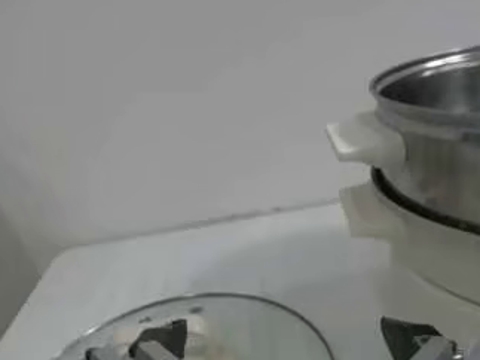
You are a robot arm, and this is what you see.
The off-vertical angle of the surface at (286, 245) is 90°.
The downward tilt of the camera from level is 19°.
